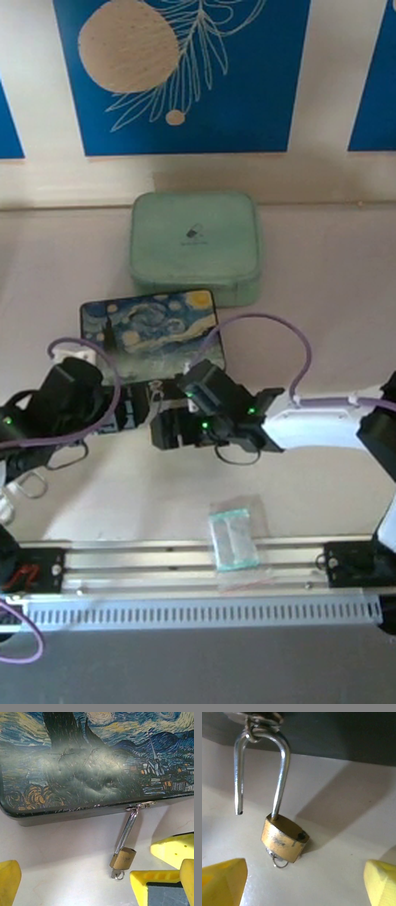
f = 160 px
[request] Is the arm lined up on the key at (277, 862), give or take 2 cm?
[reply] No.
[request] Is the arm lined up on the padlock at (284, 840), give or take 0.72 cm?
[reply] No.
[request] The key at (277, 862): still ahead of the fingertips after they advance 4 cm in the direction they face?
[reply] No.
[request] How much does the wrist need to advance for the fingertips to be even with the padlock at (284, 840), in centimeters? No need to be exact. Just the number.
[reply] 1
